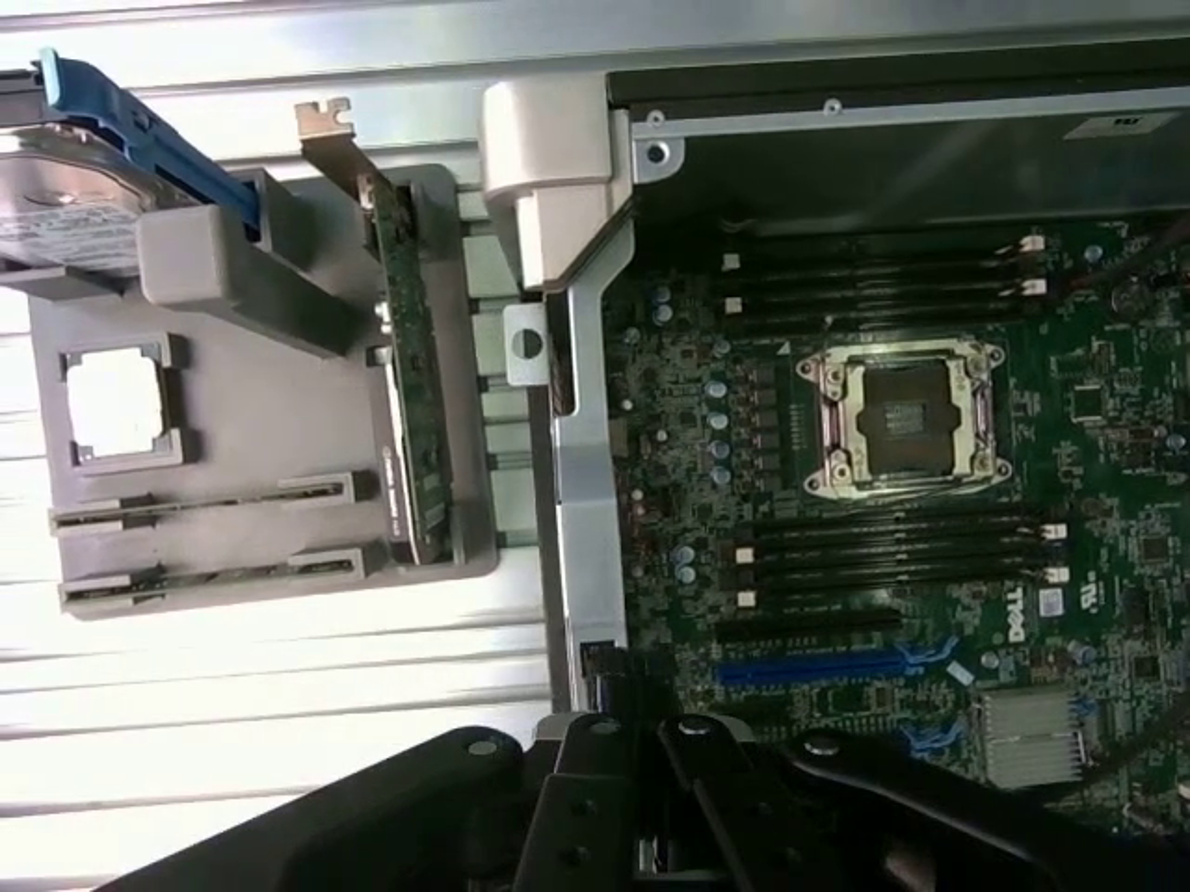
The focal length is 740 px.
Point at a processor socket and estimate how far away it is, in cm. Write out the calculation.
Location: (906, 404)
Edge pixels: (820, 424), (991, 413)
Apparent size = sqrt((991 - 820)**2 + (424 - 413)**2) = 171 px
Physical size ~ 8.4 cm
Distance from the camera = focal length * physical size / apparent size = 740 * 8.4 / 171 = 36.4 cm
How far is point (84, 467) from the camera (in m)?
0.352
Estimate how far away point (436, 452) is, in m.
0.325
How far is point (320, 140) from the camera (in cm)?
24.8
